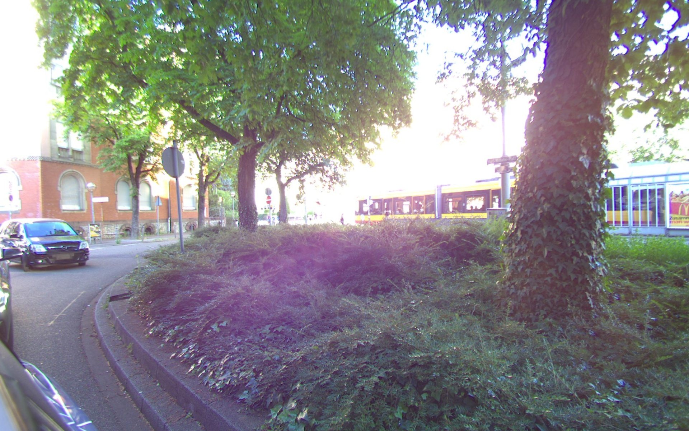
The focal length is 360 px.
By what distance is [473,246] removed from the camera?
634cm

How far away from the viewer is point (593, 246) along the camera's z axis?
3011 mm

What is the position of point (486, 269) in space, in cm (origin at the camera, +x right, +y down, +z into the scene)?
(201, 73, 489)

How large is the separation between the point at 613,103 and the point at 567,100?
42 cm

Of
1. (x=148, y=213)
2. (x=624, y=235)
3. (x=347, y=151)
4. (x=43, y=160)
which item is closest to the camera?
(x=624, y=235)

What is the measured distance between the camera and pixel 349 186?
79.8 feet

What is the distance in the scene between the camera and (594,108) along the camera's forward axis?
2.96 meters

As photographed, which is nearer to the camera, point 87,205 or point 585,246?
point 585,246

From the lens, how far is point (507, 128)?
11442mm

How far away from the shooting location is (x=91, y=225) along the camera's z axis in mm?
25386

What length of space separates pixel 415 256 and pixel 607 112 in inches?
108

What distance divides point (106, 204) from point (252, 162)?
19.5 meters

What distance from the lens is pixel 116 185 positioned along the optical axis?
27930 mm

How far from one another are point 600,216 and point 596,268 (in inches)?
16.7

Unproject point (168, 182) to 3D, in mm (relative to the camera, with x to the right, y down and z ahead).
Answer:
(-15468, -2839, 32535)

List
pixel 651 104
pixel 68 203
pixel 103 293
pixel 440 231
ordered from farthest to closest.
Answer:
pixel 68 203
pixel 103 293
pixel 440 231
pixel 651 104

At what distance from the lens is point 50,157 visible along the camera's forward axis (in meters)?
22.7

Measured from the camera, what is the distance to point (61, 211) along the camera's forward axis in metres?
23.3

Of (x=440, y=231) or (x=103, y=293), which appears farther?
(x=103, y=293)

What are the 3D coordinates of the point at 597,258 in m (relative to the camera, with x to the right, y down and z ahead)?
(2.19, 0.36, 3.03)

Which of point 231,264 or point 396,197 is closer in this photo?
point 231,264

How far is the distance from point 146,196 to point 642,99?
33.6m

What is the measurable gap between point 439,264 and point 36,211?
26262 millimetres
